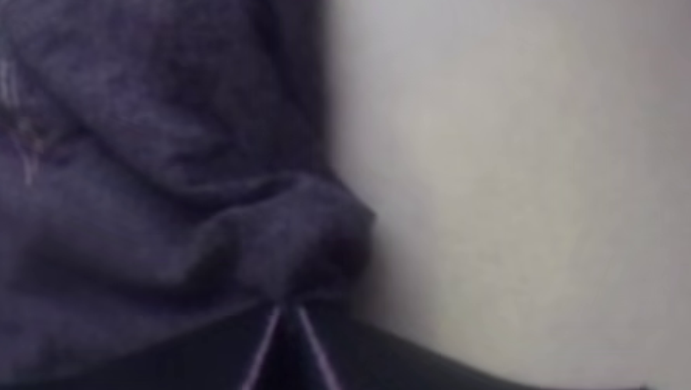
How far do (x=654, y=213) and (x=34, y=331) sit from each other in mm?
216

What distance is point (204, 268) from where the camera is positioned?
140 millimetres

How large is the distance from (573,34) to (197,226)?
0.112m

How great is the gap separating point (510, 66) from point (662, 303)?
0.072m

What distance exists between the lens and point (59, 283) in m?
0.171

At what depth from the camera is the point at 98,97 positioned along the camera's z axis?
0.492 feet

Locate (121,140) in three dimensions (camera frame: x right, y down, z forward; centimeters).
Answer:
(-6.5, -1.6, 14.7)

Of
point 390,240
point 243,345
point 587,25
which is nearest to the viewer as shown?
point 243,345

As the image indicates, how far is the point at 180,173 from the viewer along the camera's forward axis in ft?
0.462

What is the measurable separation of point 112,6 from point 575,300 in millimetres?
160

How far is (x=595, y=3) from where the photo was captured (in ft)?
0.382

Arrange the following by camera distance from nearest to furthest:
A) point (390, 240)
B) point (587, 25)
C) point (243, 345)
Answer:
point (243, 345), point (587, 25), point (390, 240)

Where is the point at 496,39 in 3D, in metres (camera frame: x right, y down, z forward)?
(0.039, -0.039, 0.127)

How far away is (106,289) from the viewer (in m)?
0.161

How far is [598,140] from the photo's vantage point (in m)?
0.120

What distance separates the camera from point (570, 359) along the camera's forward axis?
0.126 meters

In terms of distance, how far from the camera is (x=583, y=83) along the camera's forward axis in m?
0.120

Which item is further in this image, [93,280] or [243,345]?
[93,280]

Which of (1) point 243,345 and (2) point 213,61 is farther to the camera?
(2) point 213,61

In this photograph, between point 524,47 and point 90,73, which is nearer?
point 524,47

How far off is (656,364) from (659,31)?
0.083 metres

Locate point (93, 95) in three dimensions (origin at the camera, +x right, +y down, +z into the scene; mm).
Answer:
(-78, -31, 151)
